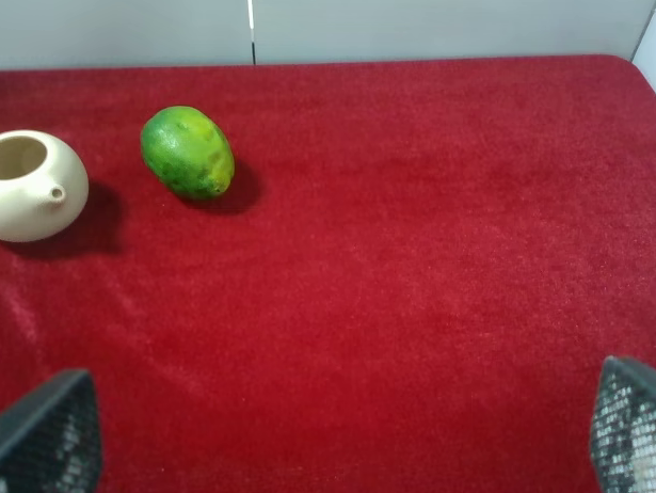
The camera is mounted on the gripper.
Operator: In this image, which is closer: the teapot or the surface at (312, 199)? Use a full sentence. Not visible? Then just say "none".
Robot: Of the surface at (312, 199) and the teapot, the one nearer the lens is the teapot.
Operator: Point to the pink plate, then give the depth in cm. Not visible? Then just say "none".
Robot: none
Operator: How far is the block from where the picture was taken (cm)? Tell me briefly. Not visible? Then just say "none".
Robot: none
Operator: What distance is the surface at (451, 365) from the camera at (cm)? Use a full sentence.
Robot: The estimated depth of the surface at (451, 365) from the camera is 44.0 centimeters.
